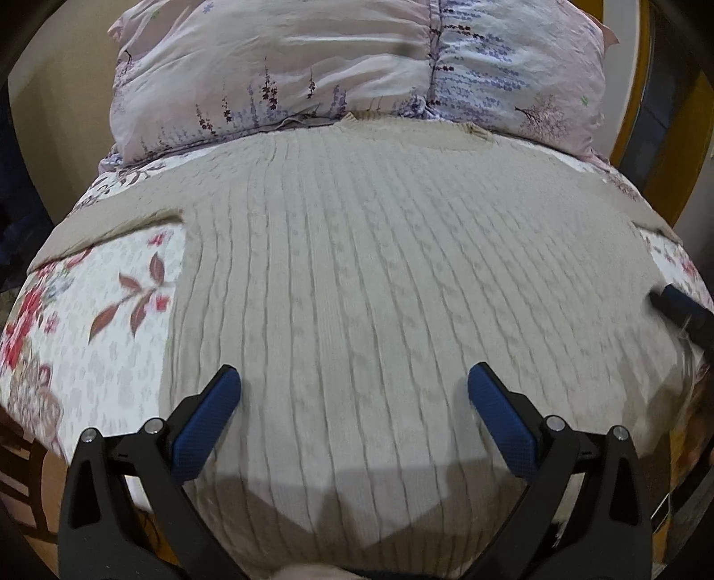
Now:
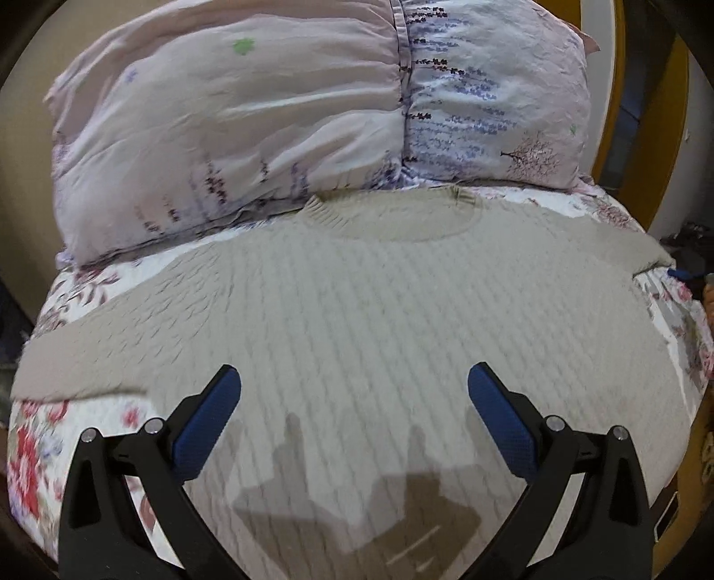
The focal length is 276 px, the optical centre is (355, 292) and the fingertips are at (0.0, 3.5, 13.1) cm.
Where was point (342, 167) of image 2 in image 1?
[375, 93]
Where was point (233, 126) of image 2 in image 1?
[291, 50]
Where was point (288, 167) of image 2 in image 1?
[331, 87]
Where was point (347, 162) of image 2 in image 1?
[380, 90]
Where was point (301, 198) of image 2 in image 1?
[339, 116]
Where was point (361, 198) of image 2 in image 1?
[389, 120]
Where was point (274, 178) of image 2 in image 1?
[318, 95]
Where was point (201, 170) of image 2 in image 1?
[260, 80]
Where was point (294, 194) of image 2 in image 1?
[333, 111]
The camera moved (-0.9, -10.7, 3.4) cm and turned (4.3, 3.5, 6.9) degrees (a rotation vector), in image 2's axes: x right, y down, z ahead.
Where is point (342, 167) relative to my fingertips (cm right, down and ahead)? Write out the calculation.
Match in image 1: (375, 93)
Lens distortion: too large to triangulate
Depth by eye ≈ 28.9 cm
Right of the camera ≈ -1.5 cm
Down from the camera ≈ -14.1 cm
From the fingertips = (right, down, depth) - fingertips = (-1.5, -14.1, 28.9) - (0.0, 3.5, 13.1) = (-1.5, -17.6, 15.8) cm
Would closing now pinch that exact spot? no
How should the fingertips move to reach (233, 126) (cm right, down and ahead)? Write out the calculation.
Match in image 1: (291, 50)
Lens distortion: too large to triangulate
Depth by eye ≈ 22.1 cm
Right of the camera ≈ -12.2 cm
Down from the camera ≈ -16.8 cm
From the fingertips = (right, down, depth) - fingertips = (-12.2, -16.8, 22.1) - (0.0, 3.5, 13.1) = (-12.2, -20.3, 9.0) cm
Would closing now pinch that exact spot? no
